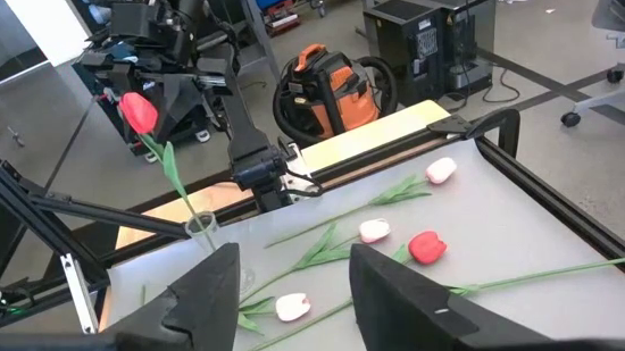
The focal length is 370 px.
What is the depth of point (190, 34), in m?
0.428
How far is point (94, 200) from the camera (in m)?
2.607
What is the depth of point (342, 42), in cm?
314.9
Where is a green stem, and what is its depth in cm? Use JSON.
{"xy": [273, 341], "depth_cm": 50.0}
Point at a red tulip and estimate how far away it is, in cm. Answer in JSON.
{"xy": [139, 110], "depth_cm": 40.9}
